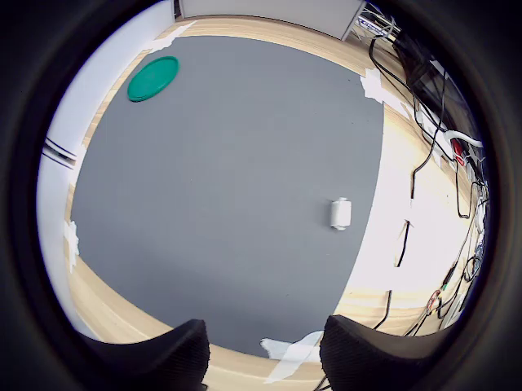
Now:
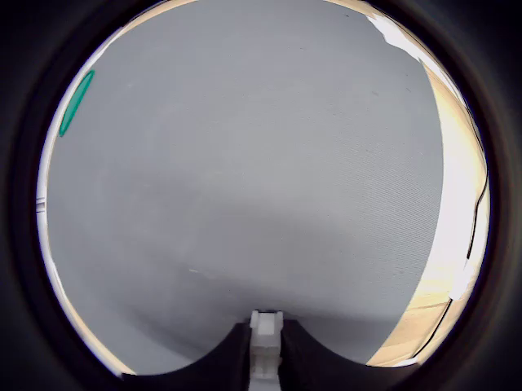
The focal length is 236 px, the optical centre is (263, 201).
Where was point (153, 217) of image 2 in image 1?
[268, 155]
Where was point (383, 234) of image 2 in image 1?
[353, 169]
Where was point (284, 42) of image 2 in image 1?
[318, 97]
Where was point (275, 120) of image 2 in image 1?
[316, 128]
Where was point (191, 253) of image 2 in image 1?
[286, 169]
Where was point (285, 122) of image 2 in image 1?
[320, 129]
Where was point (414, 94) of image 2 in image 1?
[369, 121]
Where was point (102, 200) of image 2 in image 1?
[227, 146]
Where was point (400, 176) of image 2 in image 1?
[358, 150]
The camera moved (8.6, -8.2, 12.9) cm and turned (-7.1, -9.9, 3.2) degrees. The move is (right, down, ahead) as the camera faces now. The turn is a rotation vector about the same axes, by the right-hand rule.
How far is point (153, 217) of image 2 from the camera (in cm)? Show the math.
Match in image 1: (268, 155)
Lens distortion: too large to triangulate
Estimated depth ≈ 8.7 cm
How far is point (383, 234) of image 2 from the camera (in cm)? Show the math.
Match in image 1: (353, 169)
Lens distortion: too large to triangulate
Estimated depth ≈ 7.6 cm
